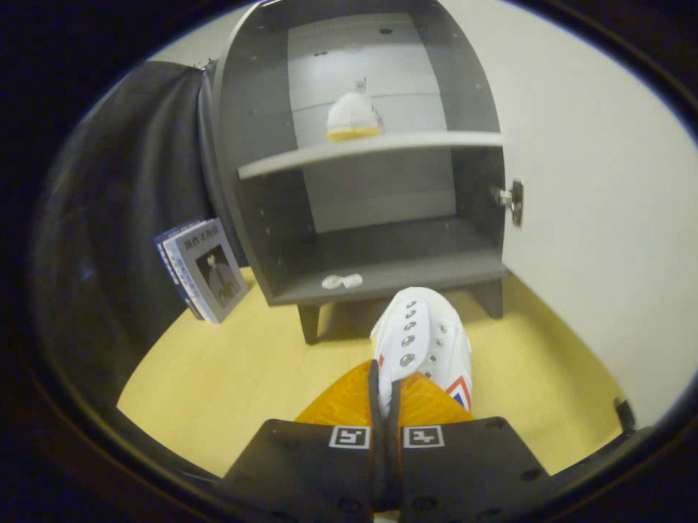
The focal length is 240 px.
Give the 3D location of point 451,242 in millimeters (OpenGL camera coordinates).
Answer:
(181, 39, -393)

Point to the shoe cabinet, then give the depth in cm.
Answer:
[366, 167], 50.4 cm

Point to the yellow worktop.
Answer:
(220, 370)

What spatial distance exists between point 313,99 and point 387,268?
1.522ft

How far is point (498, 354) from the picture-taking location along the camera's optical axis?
11.16 inches

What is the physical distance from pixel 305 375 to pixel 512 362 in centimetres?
32.1

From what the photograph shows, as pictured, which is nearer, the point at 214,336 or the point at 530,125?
the point at 530,125

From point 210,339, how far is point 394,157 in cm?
63.2

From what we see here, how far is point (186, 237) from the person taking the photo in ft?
1.40

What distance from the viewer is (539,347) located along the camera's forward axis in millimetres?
262

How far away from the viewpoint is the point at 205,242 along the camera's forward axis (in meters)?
0.49

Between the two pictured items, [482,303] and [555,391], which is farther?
[482,303]

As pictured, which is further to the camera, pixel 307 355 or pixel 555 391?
pixel 307 355

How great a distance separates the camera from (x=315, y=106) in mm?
424

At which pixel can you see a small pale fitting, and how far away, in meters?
[342, 281], 0.341 meters

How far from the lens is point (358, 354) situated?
357 millimetres

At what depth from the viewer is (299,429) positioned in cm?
6.3

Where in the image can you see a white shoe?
(424, 341)

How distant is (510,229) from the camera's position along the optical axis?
251 millimetres

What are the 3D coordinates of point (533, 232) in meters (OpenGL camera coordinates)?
(0.197, 0.040, -0.200)

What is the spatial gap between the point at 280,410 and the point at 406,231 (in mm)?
450
